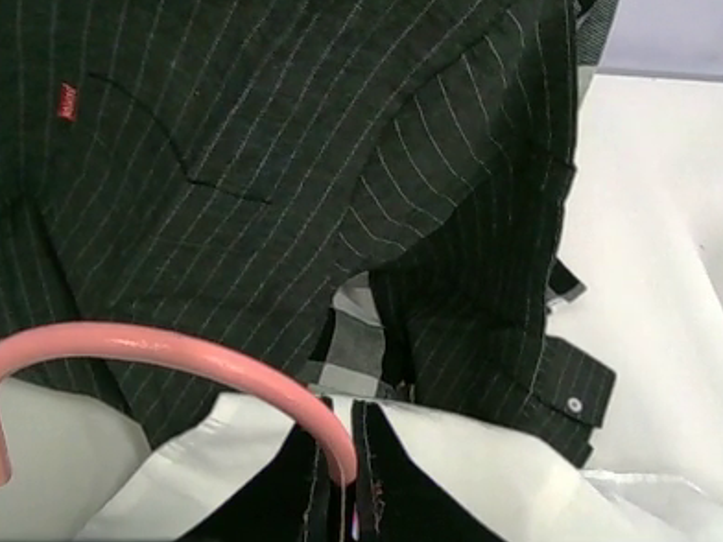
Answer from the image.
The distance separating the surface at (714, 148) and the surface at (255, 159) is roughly 0.63 m.
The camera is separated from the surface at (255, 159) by 0.30 m.
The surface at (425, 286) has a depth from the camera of 0.49 m.
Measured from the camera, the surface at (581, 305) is 0.60 m away.
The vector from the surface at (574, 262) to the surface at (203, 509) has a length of 0.38 m.
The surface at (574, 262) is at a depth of 0.62 m.
